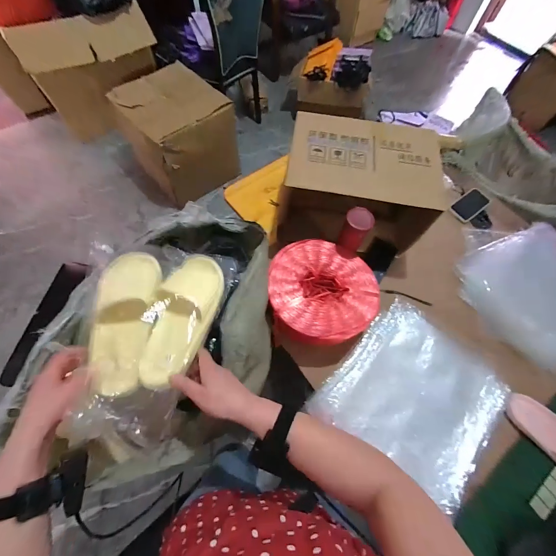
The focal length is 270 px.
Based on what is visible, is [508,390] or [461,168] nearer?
[508,390]

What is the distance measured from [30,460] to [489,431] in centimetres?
90.2

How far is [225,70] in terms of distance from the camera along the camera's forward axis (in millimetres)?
1636

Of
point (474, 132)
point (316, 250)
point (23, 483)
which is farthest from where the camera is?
point (474, 132)

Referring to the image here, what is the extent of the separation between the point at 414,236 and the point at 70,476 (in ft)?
2.96

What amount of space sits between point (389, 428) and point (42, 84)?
2.46 metres

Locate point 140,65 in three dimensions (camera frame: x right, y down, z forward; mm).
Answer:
(-879, -1361, 1755)

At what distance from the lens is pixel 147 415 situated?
0.54m

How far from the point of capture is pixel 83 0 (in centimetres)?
144.5

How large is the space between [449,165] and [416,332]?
2.560 feet

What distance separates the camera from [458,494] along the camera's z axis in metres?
0.60

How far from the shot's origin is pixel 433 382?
27.75 inches

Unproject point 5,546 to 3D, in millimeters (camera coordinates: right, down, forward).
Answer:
(-285, 280, 286)

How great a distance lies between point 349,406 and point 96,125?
227.8 cm

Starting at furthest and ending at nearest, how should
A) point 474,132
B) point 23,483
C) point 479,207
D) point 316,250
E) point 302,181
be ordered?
point 474,132 > point 479,207 > point 316,250 > point 302,181 > point 23,483

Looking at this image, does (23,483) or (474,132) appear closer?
(23,483)

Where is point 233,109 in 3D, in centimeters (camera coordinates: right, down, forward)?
(-25.1, -94.1, 152.9)

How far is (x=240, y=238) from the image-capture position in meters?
0.80

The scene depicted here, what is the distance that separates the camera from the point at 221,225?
76.7cm

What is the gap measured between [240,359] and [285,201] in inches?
19.57

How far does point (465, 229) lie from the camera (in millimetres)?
950

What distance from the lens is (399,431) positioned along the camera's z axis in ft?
2.16

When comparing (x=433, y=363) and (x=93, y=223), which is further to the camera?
(x=93, y=223)
